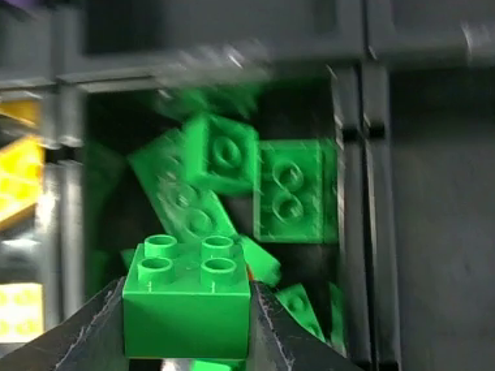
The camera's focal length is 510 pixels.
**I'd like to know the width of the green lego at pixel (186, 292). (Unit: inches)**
1.2

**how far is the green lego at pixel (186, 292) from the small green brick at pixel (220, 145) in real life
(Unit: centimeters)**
13.7

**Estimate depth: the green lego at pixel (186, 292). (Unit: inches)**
5.0

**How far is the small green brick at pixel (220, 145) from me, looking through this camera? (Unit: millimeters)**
252

